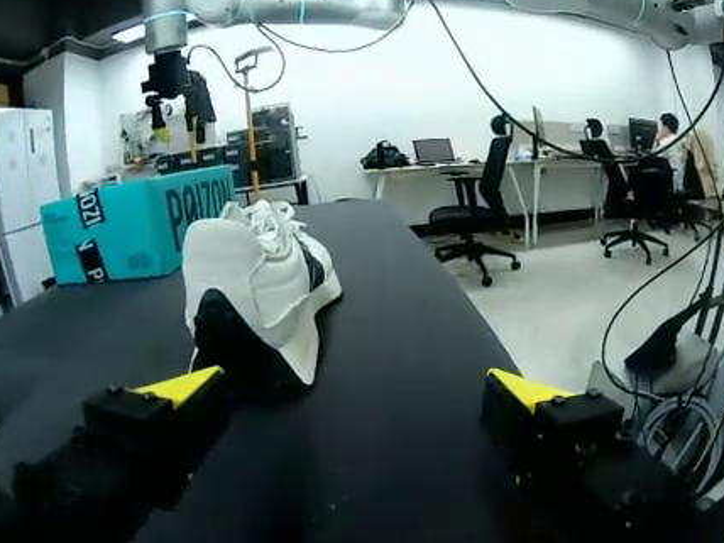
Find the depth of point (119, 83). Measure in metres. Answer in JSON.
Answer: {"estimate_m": 2.739}
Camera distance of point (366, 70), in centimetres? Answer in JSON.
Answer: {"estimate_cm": 293.4}
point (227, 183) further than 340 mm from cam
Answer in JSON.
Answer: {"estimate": true}
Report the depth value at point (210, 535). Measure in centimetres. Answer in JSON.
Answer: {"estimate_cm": 11.8}
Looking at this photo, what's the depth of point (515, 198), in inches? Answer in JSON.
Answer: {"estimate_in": 124.3}
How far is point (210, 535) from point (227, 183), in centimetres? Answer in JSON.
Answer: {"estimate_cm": 78.9}
